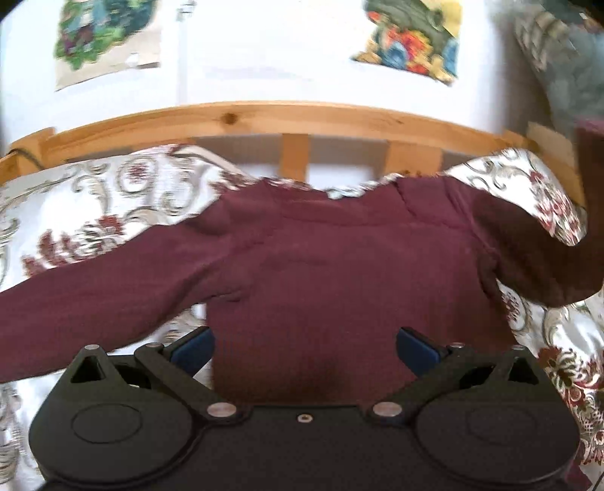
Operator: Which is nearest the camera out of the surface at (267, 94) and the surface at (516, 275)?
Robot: Between the surface at (267, 94) and the surface at (516, 275), the one closer to the camera is the surface at (516, 275).
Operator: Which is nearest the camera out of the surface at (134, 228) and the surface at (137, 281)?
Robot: Between the surface at (134, 228) and the surface at (137, 281), the one closer to the camera is the surface at (137, 281).
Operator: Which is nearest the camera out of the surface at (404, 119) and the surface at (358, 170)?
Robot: Between the surface at (404, 119) and the surface at (358, 170), the one closer to the camera is the surface at (404, 119).
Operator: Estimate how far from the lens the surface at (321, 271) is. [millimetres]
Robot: The surface at (321, 271) has a depth from the camera of 314 mm.
